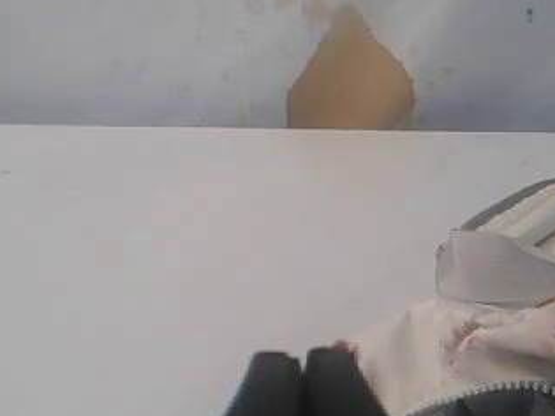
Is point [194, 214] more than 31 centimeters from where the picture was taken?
Yes.
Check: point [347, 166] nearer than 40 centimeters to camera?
No.
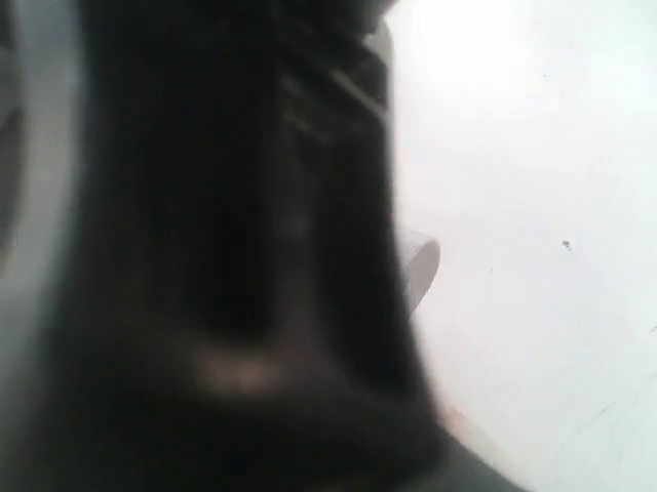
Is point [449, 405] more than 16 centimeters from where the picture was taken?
Yes.
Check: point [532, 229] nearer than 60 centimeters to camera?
Yes.
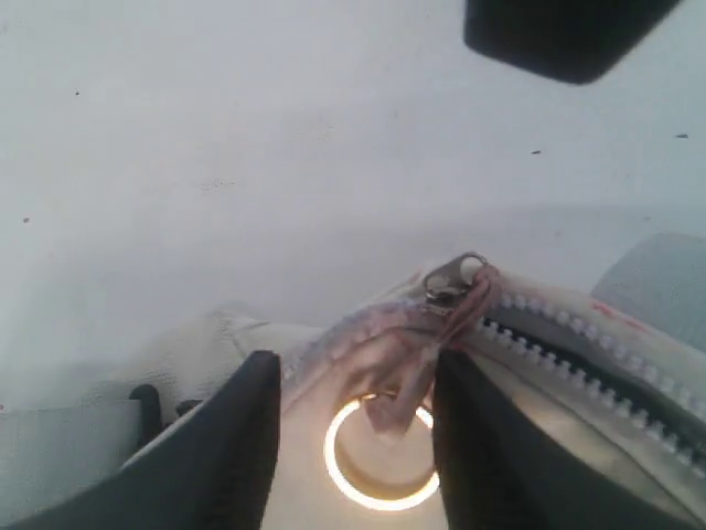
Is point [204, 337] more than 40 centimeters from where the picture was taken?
No.
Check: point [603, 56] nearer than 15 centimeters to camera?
No.
